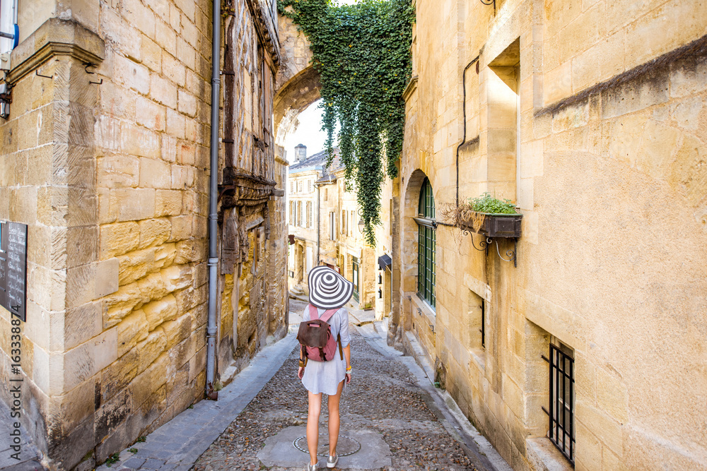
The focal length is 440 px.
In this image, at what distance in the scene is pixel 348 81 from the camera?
9.85 meters

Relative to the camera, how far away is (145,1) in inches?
133

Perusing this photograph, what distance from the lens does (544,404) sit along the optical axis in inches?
130

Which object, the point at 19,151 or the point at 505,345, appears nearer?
the point at 19,151

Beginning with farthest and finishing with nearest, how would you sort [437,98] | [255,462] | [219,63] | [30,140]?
[437,98] → [219,63] → [255,462] → [30,140]

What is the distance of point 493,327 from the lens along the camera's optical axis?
4.03 meters

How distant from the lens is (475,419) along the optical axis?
14.5ft

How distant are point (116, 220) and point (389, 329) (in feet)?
25.8

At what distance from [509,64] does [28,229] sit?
397 cm

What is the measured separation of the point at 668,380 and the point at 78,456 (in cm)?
320

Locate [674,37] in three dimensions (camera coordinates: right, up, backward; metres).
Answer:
(1.35, 0.84, -1.86)

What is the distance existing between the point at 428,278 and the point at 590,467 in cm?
577

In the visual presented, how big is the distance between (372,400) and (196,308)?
2.24 meters

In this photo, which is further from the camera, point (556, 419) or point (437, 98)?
point (437, 98)

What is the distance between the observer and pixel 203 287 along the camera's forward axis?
4562mm

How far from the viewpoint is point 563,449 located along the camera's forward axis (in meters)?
3.13

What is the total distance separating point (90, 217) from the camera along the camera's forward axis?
276 centimetres

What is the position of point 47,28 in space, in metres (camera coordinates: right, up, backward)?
(-1.75, 1.19, -2.53)

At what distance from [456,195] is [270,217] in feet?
18.3

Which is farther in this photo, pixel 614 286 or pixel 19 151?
pixel 19 151

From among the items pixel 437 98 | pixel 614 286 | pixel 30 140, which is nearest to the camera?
pixel 614 286

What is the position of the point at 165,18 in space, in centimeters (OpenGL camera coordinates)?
(-157, 182, -368)

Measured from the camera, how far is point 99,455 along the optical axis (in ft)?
9.38
